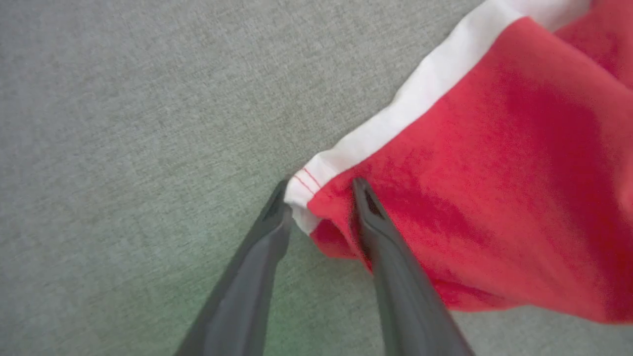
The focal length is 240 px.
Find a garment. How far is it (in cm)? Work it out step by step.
Pixel: (469, 173)
Endpoints: (458, 23), (458, 310)
Apparent span = 310 - 23 = 287 px
Actual span ~ 12.2 cm
Distance from the camera = focal length * actual span / apparent span = 240 * 12.2 / 287 = 10.2 cm
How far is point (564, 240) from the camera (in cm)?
9.8
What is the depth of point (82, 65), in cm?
9.8
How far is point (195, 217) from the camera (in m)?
0.09
